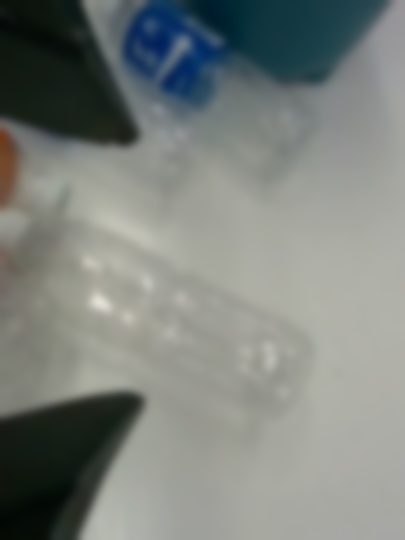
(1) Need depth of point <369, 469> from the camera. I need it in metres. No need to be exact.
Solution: 0.30 meters
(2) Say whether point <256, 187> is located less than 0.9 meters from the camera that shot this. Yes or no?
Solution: yes
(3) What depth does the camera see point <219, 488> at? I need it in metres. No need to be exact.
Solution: 0.27 meters
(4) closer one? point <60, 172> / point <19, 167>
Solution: point <19, 167>
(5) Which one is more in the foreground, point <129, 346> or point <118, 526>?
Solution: point <118, 526>
